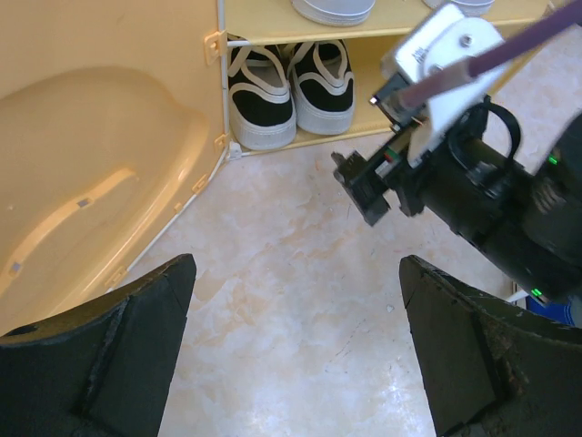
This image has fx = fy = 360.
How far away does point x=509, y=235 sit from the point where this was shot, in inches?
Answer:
About 8.0 in from the camera.
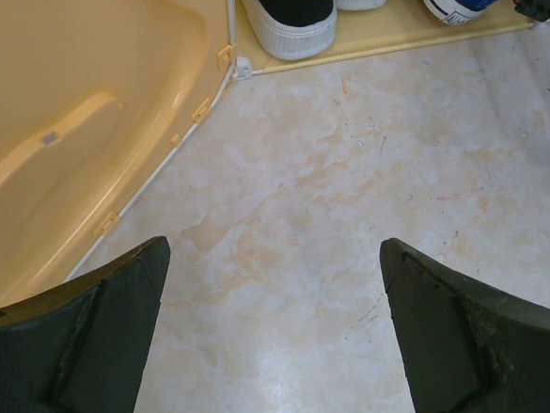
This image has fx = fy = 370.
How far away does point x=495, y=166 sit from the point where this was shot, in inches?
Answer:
About 14.1 in from the camera.
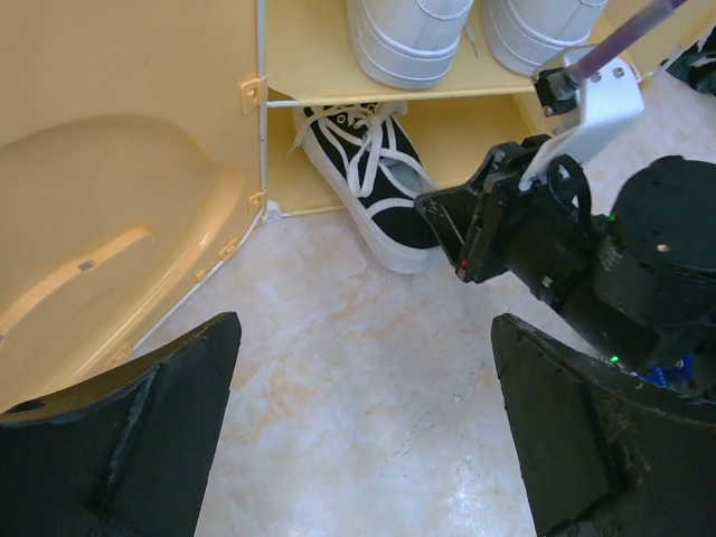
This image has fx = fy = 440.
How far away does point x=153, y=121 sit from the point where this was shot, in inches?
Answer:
About 8.9 in from the camera.
